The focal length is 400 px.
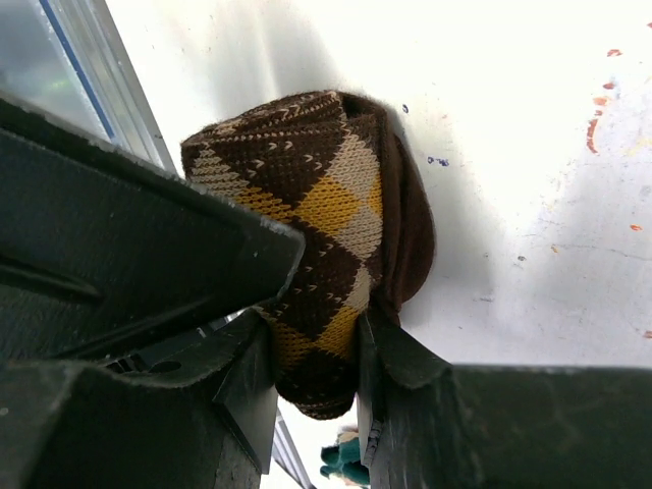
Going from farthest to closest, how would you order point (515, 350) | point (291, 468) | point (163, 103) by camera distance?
point (291, 468), point (163, 103), point (515, 350)

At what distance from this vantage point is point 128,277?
0.065 metres

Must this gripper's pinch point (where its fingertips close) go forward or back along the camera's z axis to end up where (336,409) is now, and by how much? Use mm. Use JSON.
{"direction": "back", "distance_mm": 29}

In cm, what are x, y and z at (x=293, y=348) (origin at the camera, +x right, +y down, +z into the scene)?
(-1.1, 2.9, 10.8)

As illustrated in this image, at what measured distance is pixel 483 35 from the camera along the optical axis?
81 mm

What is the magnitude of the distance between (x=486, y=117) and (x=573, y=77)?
19 millimetres

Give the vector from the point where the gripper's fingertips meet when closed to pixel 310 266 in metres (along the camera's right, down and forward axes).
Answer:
(-0.001, -0.013, -0.051)

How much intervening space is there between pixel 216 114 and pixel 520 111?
5.09 inches

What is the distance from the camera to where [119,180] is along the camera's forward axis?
63 millimetres

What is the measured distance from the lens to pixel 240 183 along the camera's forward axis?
9.0cm

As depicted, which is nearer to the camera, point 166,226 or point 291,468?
point 166,226

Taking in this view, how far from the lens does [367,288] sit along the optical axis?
0.364ft

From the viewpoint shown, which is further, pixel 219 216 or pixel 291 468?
pixel 291 468

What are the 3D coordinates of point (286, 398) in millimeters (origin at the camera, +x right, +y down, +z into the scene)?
(-14, 46, 118)

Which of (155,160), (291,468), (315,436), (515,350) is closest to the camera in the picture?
(515,350)

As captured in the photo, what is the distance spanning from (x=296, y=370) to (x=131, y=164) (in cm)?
7.1

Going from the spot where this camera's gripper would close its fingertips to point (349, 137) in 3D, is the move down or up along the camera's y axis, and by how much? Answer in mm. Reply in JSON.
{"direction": "up", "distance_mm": 43}

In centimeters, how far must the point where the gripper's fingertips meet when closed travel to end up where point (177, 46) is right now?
11.7

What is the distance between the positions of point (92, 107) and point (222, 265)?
0.274 m

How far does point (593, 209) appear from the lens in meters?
0.084

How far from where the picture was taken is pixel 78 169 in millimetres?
61

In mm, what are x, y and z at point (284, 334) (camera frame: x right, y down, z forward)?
(-13, 24, 106)

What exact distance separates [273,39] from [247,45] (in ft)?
0.049

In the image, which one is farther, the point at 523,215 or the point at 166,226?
the point at 523,215

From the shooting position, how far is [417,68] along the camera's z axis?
3.74 inches

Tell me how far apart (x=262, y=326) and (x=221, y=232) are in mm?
41

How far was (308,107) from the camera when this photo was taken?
3.80 inches
